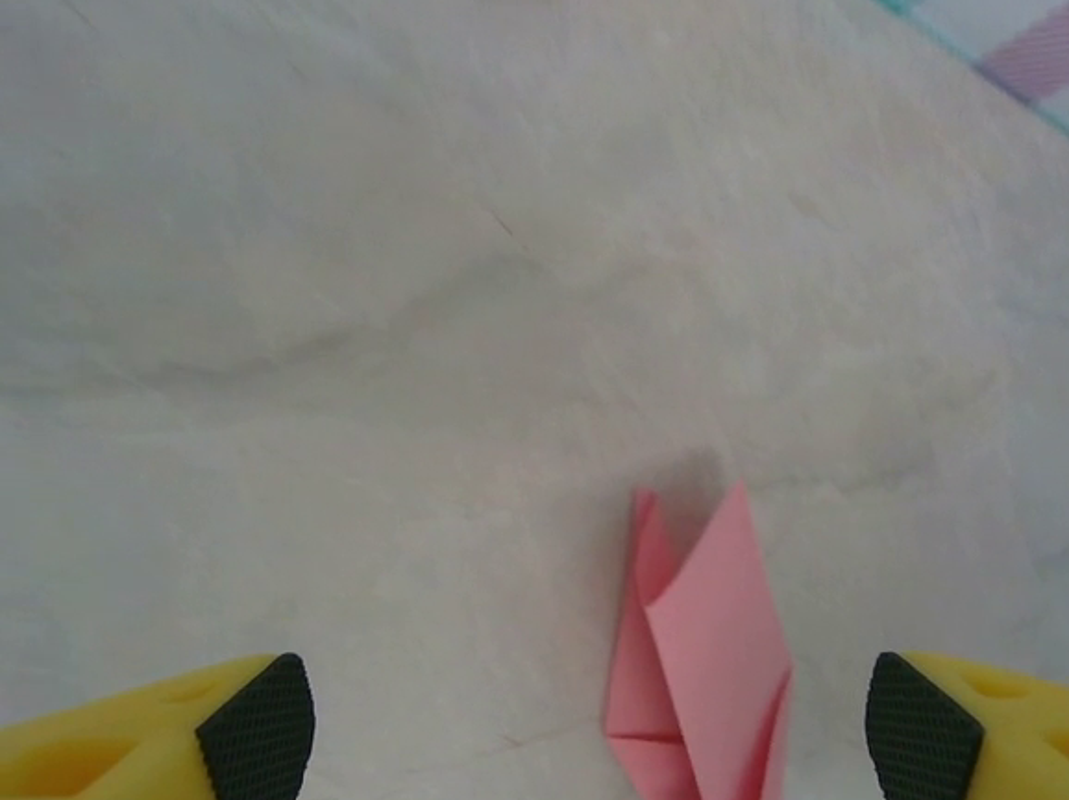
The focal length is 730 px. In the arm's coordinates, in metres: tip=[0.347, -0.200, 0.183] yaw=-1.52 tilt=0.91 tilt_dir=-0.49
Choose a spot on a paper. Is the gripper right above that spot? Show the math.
Paper: at (700, 682)
Spot straight below the gripper: (296, 658)
Offset right in the image: about 0.142 m
Offset up in the image: about -0.011 m
Image right, in the arm's axes = (cos(yaw), sin(yaw)) = (cos(-1.52), sin(-1.52)) = (0.051, -0.999)
Image up, in the arm's axes = (-sin(yaw), cos(yaw)) = (0.999, 0.051)
Move = offset right * image right + offset up * image up = 0.142 * (0.051, -0.999) + (-0.011) * (0.999, 0.051) = (-0.004, -0.142) m
Goal = tip + move = (0.347, -0.200) + (-0.004, -0.142) = (0.343, -0.342) m
Distance to move = sqrt((-0.004)^2 + (-0.142)^2) = 0.142 m
Lined up (within 0.02 m)? 0.142 >= 0.02, so no
